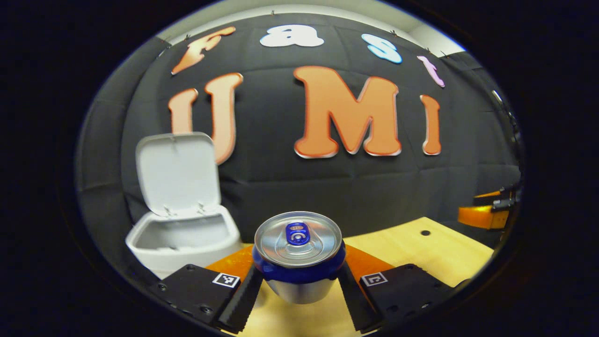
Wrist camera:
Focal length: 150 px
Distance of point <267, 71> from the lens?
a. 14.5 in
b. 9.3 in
a. 14.5 in
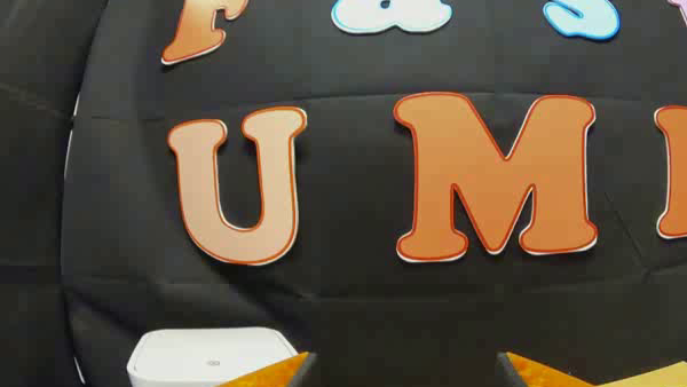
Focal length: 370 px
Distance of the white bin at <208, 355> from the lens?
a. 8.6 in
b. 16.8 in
b. 16.8 in
